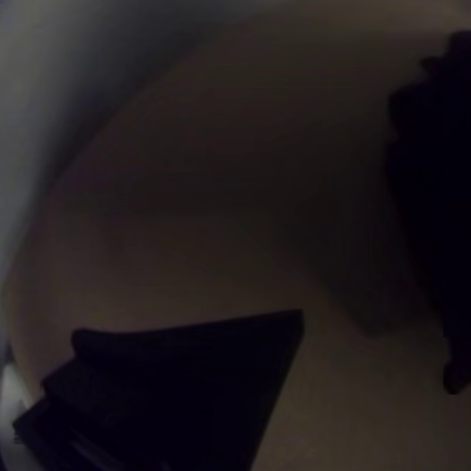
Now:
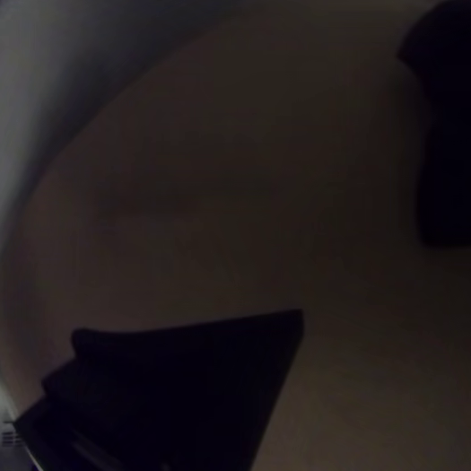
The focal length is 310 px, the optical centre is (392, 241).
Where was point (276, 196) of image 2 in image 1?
[278, 170]
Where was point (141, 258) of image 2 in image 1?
[157, 233]
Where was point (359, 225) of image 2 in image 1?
[350, 190]
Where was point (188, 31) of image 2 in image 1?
[193, 41]
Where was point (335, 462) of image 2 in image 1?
[334, 412]
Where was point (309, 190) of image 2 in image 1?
[306, 164]
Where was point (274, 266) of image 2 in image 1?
[276, 229]
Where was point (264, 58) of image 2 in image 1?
[263, 60]
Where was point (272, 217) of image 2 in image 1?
[274, 188]
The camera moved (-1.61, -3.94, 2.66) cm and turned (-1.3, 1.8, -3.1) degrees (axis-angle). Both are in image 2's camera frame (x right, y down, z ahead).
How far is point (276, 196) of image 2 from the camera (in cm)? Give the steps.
Match in image 1: (278, 170)
Lens distortion: too large to triangulate
Depth ≈ 22.8 cm
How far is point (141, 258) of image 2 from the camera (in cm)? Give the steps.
Match in image 1: (157, 233)
Lens distortion: too large to triangulate
Depth ≈ 19.4 cm
